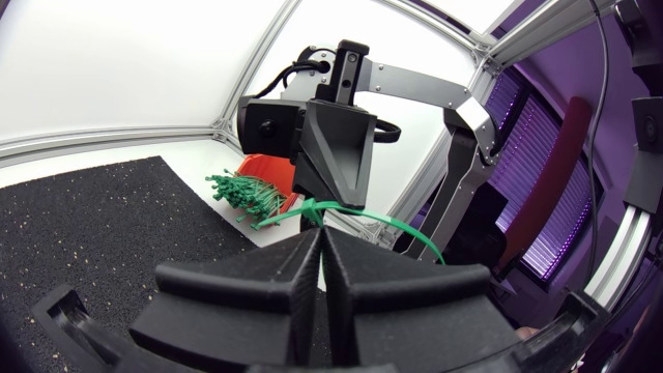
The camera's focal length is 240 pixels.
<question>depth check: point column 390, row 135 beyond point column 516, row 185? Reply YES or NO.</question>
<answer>NO.</answer>
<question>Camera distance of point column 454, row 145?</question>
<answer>About 32.1 cm.</answer>
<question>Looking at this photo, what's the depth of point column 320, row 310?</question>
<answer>About 37.6 cm.</answer>
